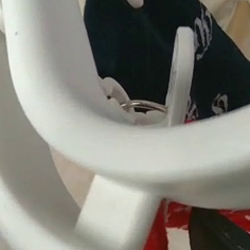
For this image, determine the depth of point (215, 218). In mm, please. approximately 127 millimetres
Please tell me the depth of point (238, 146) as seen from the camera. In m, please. approximately 0.07 metres
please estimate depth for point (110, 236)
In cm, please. approximately 8 centimetres
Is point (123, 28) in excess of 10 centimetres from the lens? yes
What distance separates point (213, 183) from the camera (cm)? approximately 8 centimetres
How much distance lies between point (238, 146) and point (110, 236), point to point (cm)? approximately 3 centimetres
